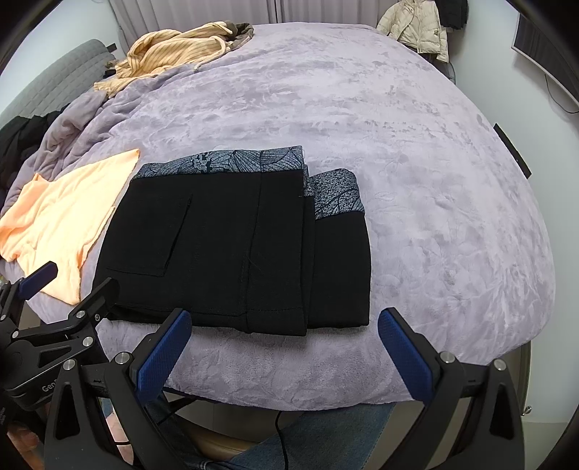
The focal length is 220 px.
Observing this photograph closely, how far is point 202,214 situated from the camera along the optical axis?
8.27 inches

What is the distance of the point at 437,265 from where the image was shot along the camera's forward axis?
20.7 centimetres

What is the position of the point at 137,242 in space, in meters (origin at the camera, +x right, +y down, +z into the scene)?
(-0.161, -0.007, 0.206)

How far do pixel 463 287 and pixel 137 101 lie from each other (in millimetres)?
926

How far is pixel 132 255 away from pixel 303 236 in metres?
0.182

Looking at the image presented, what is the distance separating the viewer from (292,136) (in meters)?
0.319

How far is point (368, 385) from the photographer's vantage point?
181mm

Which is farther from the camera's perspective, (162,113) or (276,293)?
(162,113)

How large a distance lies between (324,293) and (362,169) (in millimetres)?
184

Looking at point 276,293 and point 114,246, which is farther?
point 114,246

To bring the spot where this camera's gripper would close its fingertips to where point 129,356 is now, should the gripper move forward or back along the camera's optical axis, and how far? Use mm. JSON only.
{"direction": "back", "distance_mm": 66}

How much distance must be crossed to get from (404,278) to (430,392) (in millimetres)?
177

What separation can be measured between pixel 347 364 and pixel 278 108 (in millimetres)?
420

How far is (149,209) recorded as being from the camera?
0.730ft

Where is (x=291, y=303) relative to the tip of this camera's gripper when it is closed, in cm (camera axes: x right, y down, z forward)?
(0.4, 0.4, 3.1)

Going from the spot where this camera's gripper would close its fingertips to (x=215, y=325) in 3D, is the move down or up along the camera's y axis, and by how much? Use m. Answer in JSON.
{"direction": "down", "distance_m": 0.026}

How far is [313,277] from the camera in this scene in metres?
0.193

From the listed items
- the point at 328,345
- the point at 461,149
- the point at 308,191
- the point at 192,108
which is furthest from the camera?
the point at 192,108

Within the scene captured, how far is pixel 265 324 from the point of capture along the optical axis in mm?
156

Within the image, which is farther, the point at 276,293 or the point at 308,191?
the point at 308,191

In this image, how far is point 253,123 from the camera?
0.347m

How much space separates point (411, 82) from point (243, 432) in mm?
1251

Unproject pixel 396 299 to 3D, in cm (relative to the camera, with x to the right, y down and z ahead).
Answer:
(11.5, 5.2, 20.3)

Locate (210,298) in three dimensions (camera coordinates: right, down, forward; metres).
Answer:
(-0.059, 0.041, 0.169)

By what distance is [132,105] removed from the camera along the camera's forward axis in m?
0.491

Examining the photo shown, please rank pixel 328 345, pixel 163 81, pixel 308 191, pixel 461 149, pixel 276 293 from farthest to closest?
pixel 163 81 → pixel 461 149 → pixel 308 191 → pixel 328 345 → pixel 276 293

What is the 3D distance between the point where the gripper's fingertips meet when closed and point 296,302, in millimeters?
32
